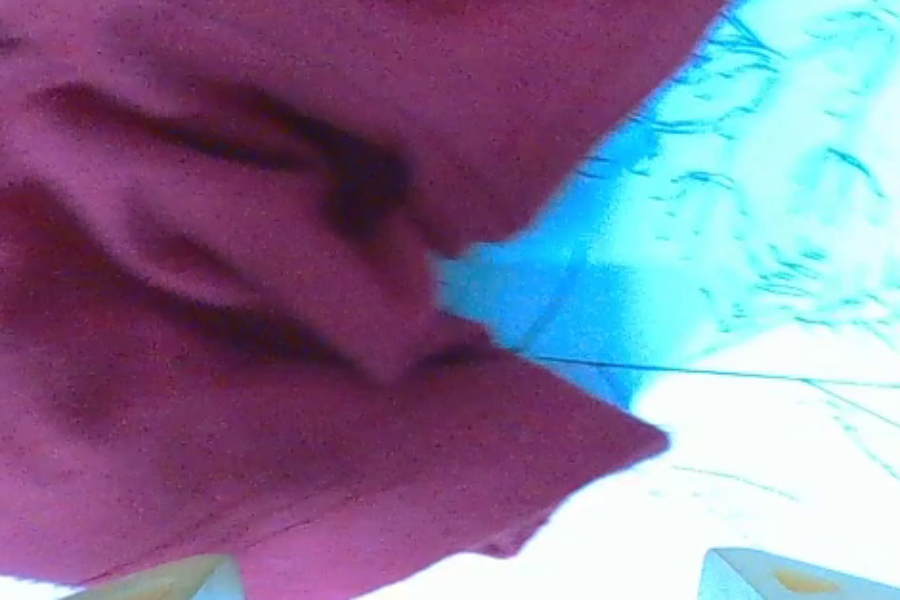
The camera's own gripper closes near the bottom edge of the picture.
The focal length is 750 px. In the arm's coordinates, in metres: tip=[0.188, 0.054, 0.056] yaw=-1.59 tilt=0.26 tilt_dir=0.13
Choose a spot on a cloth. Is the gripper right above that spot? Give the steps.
Cloth: pixel (186, 102)
Spot straight below the gripper: (475, 506)
Gap right in the image: about -0.042 m
Gap up in the image: about 0.061 m
Image right, in the arm's axes = (cos(yaw), sin(yaw)) = (cos(-1.59), sin(-1.59)) = (-0.019, -1.000)
Image up, in the arm's axes = (-sin(yaw), cos(yaw)) = (1.000, -0.019)
Move = gap right * image right + gap up * image up = -0.042 * (-0.019, -1.000) + 0.061 * (1.000, -0.019) = (0.062, 0.041) m
Target = tip + move = (0.188, 0.054) + (0.062, 0.041) = (0.250, 0.095) m
Distance to move = sqrt(0.062^2 + 0.041^2) = 0.074 m
Lined up (within 0.02 m)? 0.074 >= 0.02, so no
